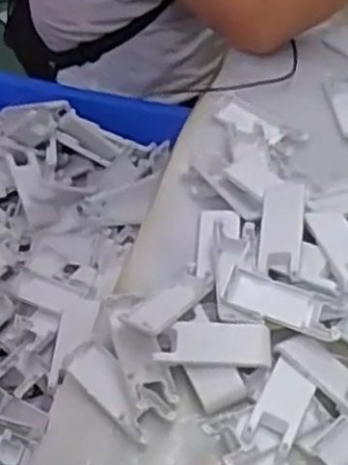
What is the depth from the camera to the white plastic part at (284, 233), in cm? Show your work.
Opposite edges: (288, 181), (278, 270)
Physical span parallel to the image plane ≈ 8.3 cm
Span in pixels = √((288 − 278)² + (270 − 181)²) = 90 px
Focal length ≈ 740 px
Depth = focal length × physical span ÷ span in pixels = 740 × 8.3 ÷ 90 = 68.2 cm
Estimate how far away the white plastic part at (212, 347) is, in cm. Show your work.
Opposite edges: (154, 355), (271, 359)
Physical span parallel to the image plane ≈ 9.8 cm
Span in pixels = √((271 − 154)² + (359 − 355)²) = 117 px
Depth = focal length × physical span ÷ span in pixels = 740 × 9.8 ÷ 117 = 62.0 cm
